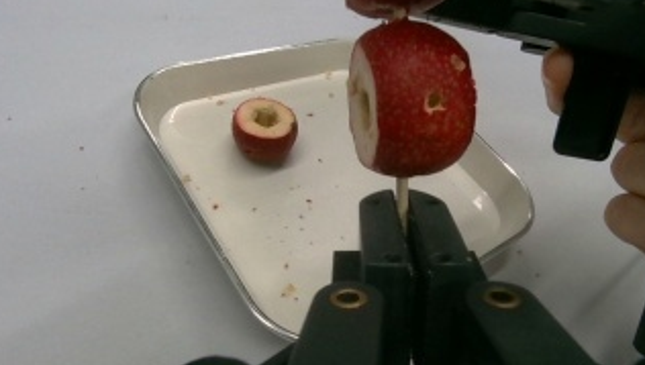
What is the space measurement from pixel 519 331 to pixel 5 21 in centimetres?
27.2

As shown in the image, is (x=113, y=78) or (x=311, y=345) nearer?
(x=311, y=345)

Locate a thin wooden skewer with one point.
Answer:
(403,194)

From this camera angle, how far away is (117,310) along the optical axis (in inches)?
5.93

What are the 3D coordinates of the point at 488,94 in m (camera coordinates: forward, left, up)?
(0.299, -0.115, 0.060)

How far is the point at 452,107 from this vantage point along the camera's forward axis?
76 mm

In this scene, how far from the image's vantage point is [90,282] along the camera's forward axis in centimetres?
15.5

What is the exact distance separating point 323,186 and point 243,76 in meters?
0.07

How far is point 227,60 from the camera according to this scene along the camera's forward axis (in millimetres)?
223

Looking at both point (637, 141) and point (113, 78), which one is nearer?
point (637, 141)

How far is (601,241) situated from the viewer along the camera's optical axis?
22.8cm

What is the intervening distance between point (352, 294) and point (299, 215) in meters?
0.12

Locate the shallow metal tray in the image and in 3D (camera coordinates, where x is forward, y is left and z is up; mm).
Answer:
[174, 74], at (210, 68, 50)

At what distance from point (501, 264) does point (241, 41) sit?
0.19m

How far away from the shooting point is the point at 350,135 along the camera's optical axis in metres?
0.23

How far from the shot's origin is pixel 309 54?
0.817ft

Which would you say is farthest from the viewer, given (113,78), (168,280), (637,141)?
(113,78)

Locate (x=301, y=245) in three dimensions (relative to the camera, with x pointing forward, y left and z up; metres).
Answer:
(0.180, 0.008, -0.026)

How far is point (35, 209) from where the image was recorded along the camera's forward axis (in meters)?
0.17
